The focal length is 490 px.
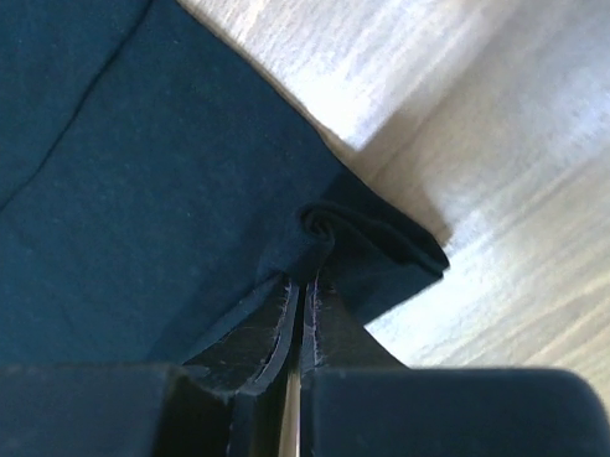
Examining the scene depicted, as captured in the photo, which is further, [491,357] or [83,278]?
[83,278]

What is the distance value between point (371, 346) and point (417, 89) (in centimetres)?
10.1

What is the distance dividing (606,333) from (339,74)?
0.442 feet

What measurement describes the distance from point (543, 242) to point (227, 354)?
12.9 centimetres

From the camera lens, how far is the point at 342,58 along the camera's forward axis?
0.161m

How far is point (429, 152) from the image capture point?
0.166 m

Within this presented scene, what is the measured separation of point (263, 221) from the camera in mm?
197

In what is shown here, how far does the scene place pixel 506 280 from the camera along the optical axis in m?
0.178

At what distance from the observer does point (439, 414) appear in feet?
0.103

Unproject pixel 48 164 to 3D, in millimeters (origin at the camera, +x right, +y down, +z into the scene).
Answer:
(-113, -28, 218)

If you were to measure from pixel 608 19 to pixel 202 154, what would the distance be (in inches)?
5.65

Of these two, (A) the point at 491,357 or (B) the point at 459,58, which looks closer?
(B) the point at 459,58

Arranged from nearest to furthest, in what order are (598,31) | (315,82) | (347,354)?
(347,354) → (598,31) → (315,82)

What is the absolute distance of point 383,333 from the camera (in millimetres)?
205

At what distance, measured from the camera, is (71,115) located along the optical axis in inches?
7.99

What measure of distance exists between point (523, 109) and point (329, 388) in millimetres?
145

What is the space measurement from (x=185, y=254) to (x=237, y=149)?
5.7cm

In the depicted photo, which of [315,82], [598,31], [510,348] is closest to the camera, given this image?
[598,31]

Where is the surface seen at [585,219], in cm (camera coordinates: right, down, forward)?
(9.4, -0.3, 16.0)

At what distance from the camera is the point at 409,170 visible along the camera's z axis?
171mm

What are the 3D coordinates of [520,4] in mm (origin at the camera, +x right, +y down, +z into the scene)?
(63, -66, 139)

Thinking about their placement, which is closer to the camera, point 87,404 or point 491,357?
point 87,404

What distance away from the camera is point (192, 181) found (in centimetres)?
20.0
